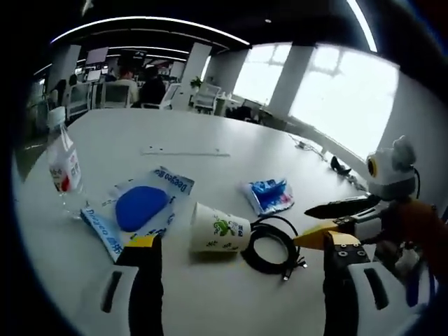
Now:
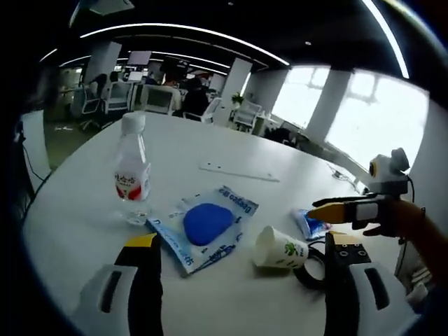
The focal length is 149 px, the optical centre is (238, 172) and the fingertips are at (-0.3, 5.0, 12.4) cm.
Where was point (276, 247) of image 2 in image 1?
[199, 226]
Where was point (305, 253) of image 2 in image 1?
[246, 231]
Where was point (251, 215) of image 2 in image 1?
[188, 194]
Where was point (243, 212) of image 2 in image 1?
[178, 191]
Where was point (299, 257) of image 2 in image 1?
[237, 237]
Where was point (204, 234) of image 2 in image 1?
[134, 219]
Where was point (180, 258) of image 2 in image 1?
[107, 246]
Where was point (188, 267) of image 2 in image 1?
[116, 255]
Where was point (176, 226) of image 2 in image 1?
[109, 214]
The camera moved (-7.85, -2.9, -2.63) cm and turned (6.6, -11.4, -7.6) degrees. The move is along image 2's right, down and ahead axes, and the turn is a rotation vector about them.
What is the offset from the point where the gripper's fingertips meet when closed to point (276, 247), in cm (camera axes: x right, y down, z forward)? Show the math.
Same point in image 1: (199, 226)
Lens distortion: too large to triangulate
Depth by eye ~ 19.5 cm
Right of the camera ~ 5.6 cm
Down from the camera ~ 11.0 cm
From the fingertips = (right, down, depth) - fingertips = (5.6, 11.0, 19.5) - (-0.3, 5.0, 12.4) = (5.9, 6.0, 7.1) cm
Between the fingers? no
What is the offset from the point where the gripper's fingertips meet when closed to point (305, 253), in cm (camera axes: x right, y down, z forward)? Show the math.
Same point in image 1: (246, 231)
Lens distortion: too large to triangulate
Depth by eye ~ 20.7 cm
Right of the camera ~ 11.4 cm
Down from the camera ~ 13.6 cm
From the fingertips = (right, down, depth) - fingertips = (11.4, 13.6, 20.7) - (-0.3, 5.0, 12.4) = (11.7, 8.6, 8.3) cm
Between the fingers? no
